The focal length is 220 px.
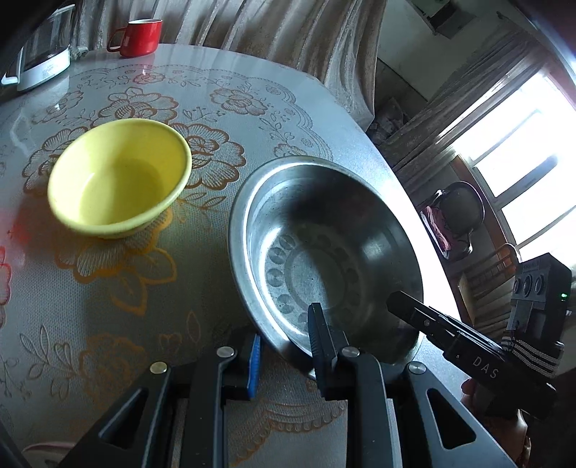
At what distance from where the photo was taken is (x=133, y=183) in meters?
0.151

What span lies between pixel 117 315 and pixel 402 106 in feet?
9.431

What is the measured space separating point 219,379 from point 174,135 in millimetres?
173

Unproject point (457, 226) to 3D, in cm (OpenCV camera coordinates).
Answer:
(154.6, -22.8, 154.1)

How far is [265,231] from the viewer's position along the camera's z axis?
173 millimetres

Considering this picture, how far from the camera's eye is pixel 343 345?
8.5 cm

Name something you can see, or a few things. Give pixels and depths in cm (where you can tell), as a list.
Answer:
- red mug (138,36)
- glass kettle (39,54)
- yellow bowl (118,176): 14.6 cm
- wide steel bowl (323,252): 19.7 cm

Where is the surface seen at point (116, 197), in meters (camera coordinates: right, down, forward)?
(-0.141, -0.045, 0.140)

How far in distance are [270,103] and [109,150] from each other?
27.9cm

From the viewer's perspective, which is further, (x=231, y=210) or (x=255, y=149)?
(x=255, y=149)

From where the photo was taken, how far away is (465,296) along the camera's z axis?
52.75 inches

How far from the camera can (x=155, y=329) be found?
121 millimetres

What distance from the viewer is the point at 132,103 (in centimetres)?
18.7

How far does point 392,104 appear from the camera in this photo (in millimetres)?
1803

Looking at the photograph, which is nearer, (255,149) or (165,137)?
(165,137)

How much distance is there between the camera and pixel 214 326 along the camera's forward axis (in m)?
0.142

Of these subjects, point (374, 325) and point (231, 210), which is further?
point (374, 325)

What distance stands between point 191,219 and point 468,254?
72.62 inches
